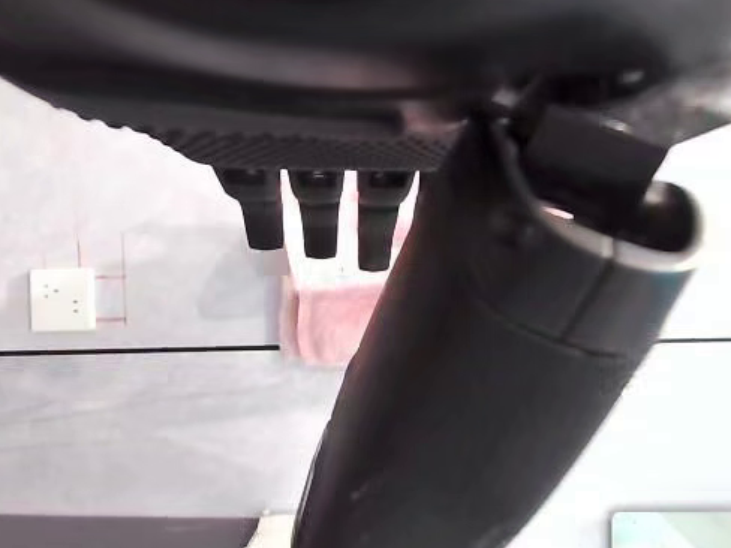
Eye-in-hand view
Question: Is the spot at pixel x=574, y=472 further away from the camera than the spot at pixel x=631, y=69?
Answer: Yes.

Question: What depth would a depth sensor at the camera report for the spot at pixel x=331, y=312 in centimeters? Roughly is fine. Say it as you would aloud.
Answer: Fifty-eight centimetres.

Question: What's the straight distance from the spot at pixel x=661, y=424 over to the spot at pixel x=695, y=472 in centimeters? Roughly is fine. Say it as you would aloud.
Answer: Eight centimetres.

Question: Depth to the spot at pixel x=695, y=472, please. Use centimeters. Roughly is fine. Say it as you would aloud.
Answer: Sixty centimetres.

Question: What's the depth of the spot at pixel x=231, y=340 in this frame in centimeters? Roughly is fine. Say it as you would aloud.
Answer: Sixty-six centimetres.

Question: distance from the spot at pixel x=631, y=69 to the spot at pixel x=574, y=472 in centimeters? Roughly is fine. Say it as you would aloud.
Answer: Sixty-nine centimetres.

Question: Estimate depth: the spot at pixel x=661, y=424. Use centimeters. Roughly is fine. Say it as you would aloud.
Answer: Sixty-one centimetres.

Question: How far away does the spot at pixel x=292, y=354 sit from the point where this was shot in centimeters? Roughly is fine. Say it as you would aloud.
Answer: Sixty centimetres.

